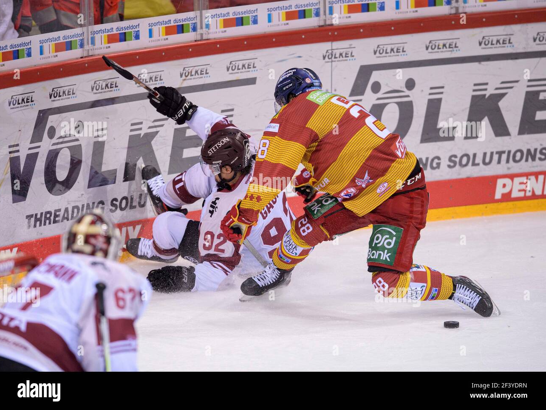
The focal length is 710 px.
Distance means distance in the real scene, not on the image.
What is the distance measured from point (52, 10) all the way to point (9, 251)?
1756 mm

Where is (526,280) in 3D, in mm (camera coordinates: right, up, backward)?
(1647, -493, -4615)

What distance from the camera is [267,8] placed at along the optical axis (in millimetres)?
5844

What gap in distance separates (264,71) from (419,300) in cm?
245

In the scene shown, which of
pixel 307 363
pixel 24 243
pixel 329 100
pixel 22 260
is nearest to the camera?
pixel 22 260

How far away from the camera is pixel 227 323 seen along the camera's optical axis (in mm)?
3892

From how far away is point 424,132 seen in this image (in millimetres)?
6189

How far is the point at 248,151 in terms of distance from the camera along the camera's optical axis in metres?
4.37

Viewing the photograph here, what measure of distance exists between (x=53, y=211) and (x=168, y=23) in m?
1.73

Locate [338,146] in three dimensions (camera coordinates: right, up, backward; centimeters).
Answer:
(35, 31, -377)

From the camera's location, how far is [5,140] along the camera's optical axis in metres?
4.68

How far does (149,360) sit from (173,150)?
256cm

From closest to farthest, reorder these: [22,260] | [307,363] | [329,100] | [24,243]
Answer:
1. [22,260]
2. [307,363]
3. [329,100]
4. [24,243]

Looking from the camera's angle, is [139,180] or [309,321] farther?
[139,180]

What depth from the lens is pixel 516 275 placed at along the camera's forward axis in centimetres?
475

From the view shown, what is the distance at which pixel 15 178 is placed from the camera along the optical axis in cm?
472

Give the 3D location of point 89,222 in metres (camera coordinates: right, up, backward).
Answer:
(-0.53, -0.05, -2.06)

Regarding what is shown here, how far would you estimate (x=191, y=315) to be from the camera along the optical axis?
4.05 meters

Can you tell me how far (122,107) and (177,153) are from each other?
1.88 feet

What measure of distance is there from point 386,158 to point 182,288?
5.07 feet

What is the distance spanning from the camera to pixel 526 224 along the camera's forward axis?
19.8 feet

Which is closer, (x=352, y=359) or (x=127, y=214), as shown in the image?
(x=352, y=359)

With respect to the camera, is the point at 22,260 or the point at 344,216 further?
the point at 344,216
